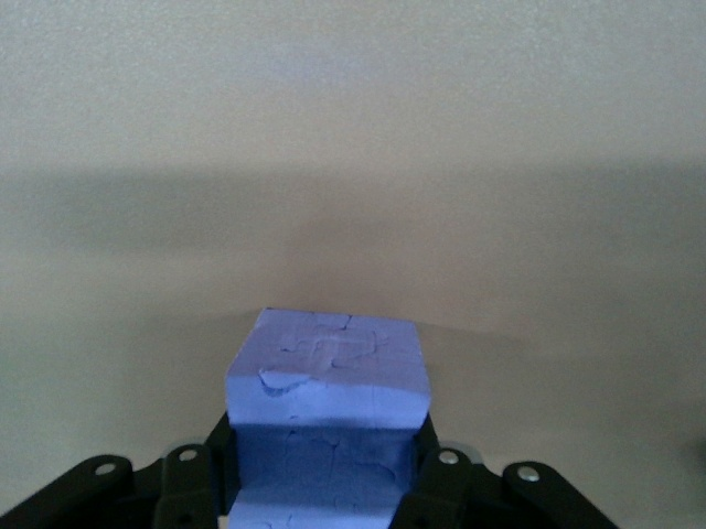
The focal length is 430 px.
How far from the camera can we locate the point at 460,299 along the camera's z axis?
0.551 feet

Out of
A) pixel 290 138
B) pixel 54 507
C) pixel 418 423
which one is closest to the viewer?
pixel 54 507

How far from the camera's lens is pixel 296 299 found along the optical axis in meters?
0.17

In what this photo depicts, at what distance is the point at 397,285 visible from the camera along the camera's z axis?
0.17 meters

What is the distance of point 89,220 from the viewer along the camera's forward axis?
0.17 m

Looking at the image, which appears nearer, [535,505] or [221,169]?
[535,505]

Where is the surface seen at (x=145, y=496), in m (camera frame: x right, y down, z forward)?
(-0.052, 0.056, 0.104)

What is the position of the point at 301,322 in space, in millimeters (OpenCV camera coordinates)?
(-21, 20, 165)

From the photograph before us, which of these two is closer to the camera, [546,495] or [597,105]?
[546,495]

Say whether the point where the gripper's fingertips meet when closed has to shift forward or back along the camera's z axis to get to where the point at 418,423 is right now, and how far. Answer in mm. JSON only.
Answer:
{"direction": "back", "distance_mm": 38}

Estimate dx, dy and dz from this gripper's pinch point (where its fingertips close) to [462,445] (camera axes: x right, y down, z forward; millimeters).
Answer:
(59, 18, 29)

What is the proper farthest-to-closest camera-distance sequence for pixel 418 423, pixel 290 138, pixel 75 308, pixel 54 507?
pixel 75 308
pixel 290 138
pixel 418 423
pixel 54 507

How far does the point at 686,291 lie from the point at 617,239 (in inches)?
1.44

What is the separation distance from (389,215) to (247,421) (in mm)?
85

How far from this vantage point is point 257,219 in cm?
16.1

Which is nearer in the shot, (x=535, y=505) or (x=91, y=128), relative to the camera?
(x=535, y=505)

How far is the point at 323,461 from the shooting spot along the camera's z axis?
0.13 m

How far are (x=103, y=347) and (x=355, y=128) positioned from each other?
145 millimetres

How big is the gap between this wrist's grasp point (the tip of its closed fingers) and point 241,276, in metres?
0.07

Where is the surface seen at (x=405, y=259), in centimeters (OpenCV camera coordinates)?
(1.9, -0.4, 16.4)

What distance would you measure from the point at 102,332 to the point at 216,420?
0.06 metres

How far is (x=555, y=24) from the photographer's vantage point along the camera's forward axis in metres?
0.13

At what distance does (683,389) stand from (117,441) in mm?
258

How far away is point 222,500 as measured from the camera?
4.73 inches

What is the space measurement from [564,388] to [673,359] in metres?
0.04

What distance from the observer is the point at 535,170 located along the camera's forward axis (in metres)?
0.15

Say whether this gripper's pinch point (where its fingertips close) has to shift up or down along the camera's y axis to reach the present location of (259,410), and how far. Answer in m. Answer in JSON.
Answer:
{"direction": "up", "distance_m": 0.020}
